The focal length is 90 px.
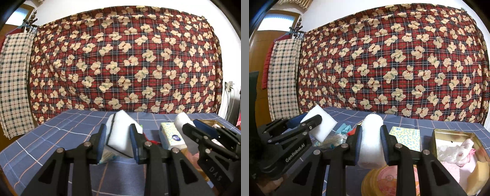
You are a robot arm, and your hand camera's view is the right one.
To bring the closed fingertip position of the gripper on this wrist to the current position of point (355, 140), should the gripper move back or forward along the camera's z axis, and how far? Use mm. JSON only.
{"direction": "back", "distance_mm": 43}

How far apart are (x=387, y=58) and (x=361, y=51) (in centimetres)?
16.6

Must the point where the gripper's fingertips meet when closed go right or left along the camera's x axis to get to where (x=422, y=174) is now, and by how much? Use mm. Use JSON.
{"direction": "right", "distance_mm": 38}

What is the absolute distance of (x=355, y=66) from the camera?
0.512 metres

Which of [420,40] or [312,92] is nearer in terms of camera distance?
[420,40]

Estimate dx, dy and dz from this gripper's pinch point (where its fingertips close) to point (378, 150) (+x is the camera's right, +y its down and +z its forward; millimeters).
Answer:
(7, 16, -34)

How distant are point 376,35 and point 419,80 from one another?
0.363 meters

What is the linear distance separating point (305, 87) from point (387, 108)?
2.650 feet

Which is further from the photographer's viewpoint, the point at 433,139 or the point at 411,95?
the point at 411,95

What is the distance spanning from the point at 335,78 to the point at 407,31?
547 millimetres

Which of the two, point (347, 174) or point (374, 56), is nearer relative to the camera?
point (347, 174)

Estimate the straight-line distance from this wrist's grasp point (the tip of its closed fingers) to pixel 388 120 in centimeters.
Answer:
33.2

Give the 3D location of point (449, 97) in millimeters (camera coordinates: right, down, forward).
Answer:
(442, -35, 377)

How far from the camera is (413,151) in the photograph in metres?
0.070

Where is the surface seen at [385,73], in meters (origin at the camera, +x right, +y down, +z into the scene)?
(0.075, -0.161, 0.461)

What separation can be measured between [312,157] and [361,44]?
0.587 meters

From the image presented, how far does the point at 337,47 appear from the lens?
535 millimetres

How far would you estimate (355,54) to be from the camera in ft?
1.603

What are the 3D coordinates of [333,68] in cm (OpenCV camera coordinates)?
(-26.2, -24.3, 57.3)

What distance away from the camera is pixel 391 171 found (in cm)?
11.9

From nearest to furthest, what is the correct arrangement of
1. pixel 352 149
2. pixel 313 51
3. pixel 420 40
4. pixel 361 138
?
pixel 352 149, pixel 361 138, pixel 420 40, pixel 313 51

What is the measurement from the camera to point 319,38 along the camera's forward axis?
585 millimetres

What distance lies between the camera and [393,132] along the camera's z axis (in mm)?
244

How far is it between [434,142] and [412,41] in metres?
0.465

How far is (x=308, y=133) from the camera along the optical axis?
8.9 cm

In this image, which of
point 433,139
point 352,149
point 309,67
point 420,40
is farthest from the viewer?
point 309,67

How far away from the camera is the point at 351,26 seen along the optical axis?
45.2cm
